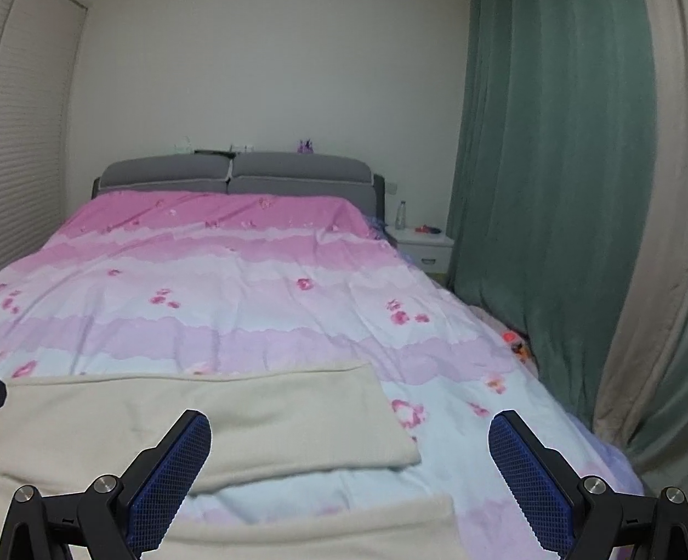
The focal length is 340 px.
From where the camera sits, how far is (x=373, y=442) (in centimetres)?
45.5

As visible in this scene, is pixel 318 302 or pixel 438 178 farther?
pixel 438 178

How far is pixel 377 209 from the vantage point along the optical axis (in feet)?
6.871

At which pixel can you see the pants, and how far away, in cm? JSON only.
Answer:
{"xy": [219, 428], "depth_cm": 44.1}

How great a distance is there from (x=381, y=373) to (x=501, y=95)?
1894 mm

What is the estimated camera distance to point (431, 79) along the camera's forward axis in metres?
2.091

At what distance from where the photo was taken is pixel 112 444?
36.0cm

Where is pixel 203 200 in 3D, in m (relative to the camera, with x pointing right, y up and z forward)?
(-0.680, 0.397, 1.521)

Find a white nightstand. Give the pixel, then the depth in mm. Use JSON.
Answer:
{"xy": [425, 247], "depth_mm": 2273}

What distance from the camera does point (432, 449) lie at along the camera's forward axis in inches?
17.24

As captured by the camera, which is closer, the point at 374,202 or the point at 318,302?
the point at 318,302

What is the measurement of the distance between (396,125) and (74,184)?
241.0cm

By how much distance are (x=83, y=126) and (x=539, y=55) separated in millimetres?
2982

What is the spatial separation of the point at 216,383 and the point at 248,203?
1.192 m

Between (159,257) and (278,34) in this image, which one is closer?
(159,257)

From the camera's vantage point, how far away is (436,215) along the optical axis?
247.5 centimetres

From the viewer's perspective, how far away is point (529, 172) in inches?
60.91

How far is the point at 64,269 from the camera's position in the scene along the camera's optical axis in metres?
0.823

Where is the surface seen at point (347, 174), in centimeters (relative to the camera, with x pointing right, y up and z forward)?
(1.9, 65.6, 204.1)

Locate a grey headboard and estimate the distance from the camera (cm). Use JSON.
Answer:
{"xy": [236, 173], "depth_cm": 190.7}
